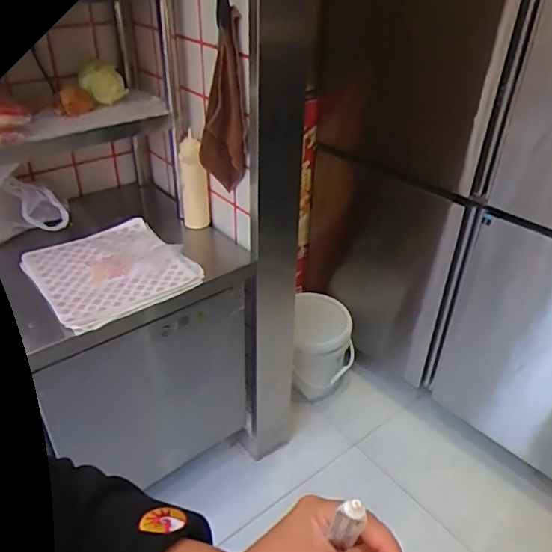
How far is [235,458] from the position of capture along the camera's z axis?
5.574 ft

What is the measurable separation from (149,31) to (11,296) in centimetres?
77.2

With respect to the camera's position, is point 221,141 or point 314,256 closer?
point 221,141

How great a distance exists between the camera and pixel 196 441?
5.018 ft

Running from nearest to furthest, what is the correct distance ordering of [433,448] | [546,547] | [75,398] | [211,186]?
[75,398]
[211,186]
[546,547]
[433,448]

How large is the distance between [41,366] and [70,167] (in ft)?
2.371

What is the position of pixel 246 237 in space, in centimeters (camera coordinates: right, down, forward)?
(-7.7, -10.0, 131.2)

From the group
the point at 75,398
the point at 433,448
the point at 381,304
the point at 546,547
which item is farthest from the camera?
the point at 381,304

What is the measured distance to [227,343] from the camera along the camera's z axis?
1.379 metres

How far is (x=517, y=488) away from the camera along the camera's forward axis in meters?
1.559

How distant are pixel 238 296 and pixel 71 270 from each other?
392 millimetres

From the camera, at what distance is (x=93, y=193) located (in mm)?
1580

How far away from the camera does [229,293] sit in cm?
122.3

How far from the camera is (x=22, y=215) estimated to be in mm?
1270

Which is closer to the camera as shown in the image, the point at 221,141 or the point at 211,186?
the point at 221,141

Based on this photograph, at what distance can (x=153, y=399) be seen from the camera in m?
1.287

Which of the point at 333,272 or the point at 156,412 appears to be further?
the point at 333,272

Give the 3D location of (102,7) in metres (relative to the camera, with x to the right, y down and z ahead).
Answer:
(-0.438, -0.677, 1.268)

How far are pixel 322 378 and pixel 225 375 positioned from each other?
1.510 feet

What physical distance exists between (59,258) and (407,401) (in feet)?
4.158

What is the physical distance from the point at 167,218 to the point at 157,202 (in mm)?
64

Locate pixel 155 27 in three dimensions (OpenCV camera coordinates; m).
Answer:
(-0.313, -0.644, 1.304)

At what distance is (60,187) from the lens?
4.943 ft
